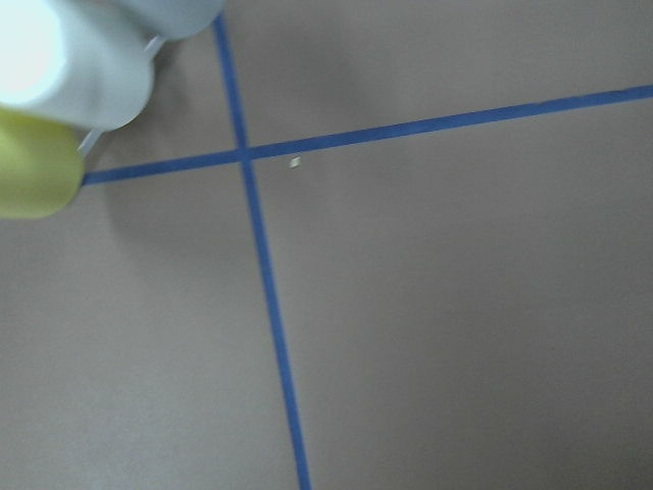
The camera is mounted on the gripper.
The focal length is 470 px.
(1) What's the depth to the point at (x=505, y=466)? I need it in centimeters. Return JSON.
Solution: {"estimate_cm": 40.6}
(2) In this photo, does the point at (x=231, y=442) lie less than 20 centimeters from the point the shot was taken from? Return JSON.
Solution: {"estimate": false}
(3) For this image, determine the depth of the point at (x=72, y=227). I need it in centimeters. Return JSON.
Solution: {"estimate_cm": 38.6}
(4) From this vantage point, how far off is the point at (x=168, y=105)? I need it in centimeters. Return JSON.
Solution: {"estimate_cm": 37.4}
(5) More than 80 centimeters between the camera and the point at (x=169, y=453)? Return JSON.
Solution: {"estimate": false}
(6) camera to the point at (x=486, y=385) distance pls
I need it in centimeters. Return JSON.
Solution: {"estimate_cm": 39.8}
